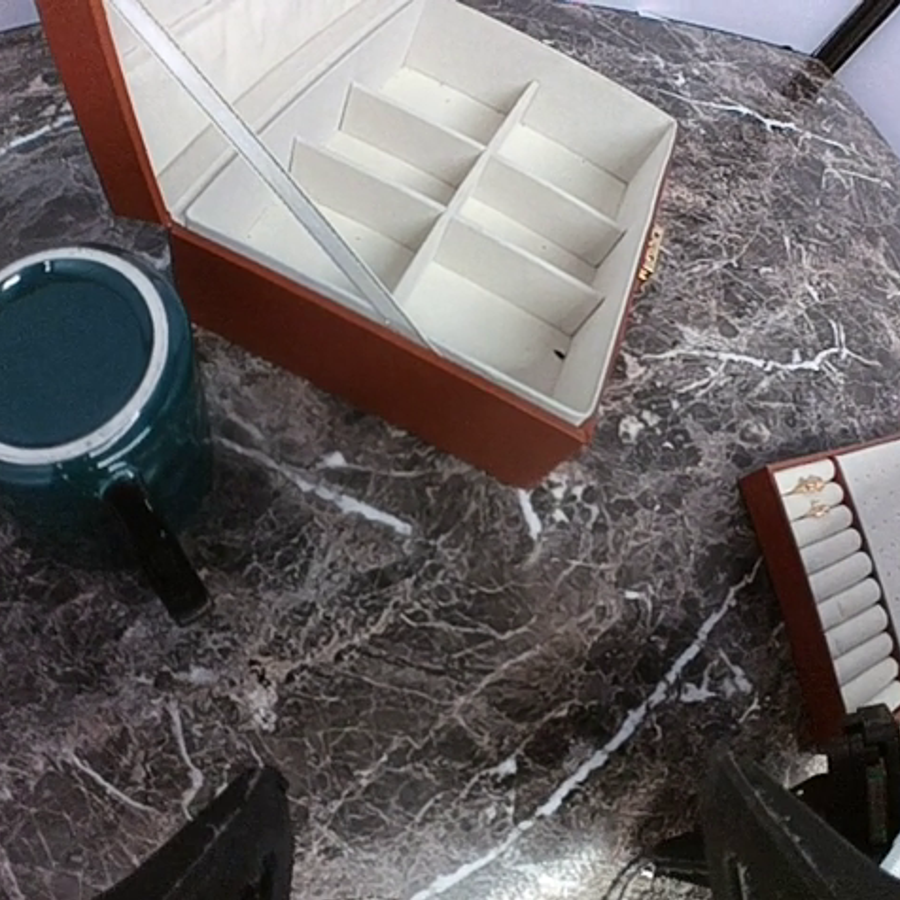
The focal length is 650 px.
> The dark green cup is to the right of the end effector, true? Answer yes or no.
No
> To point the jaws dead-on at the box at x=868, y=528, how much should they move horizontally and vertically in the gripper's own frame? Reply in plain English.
Go 212mm right and 80mm down.
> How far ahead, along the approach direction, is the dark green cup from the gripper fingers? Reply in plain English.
About 76mm, forward only.
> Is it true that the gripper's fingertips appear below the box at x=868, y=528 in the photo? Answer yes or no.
Yes.
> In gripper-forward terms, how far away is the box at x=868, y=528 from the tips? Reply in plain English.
The box at x=868, y=528 is 215mm ahead.
